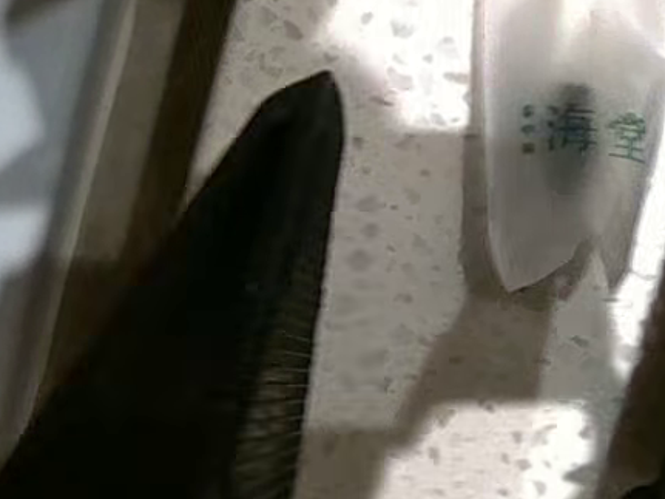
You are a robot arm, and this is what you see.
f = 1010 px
<question>What is the true 3D distance from the point at column 11, row 175 to the point at column 570, row 314 in millimetres? Answer in a sentence.</question>
<answer>I get 304 millimetres.</answer>
<question>What is the true 3D distance from the point at column 576, row 493 to the point at column 386, row 70 in millimetres? Answer in a sentence.</question>
<answer>I get 96 millimetres.</answer>
<question>What is the true 3D distance from the point at column 131, row 136 to the point at column 644, row 50 in millimetres? Answer in a sentence.</question>
<answer>I get 312 millimetres.</answer>
